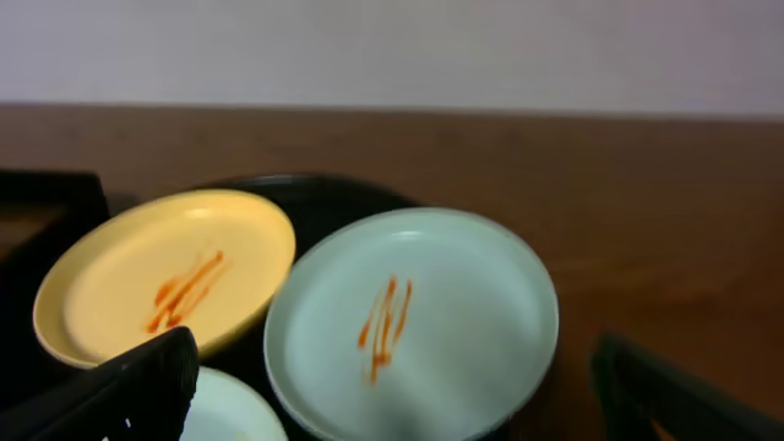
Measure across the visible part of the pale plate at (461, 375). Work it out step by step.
Real size ≈ 18.3 cm
Edge pixels: (266, 322), (558, 325)
Apparent size = √((558 − 266)² + (325 − 322)²) = 292 px
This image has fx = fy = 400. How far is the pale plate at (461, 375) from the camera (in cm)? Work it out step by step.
Distance from the camera = focal length × real size / apparent size = 400 × 18.3 / 292 = 25.1 cm
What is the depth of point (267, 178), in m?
0.40
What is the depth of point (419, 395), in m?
0.24
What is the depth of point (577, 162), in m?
0.46
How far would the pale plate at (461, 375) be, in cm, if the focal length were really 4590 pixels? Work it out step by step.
Distance from the camera = focal length × real size / apparent size = 4590 × 18.3 / 292 = 287.7 cm
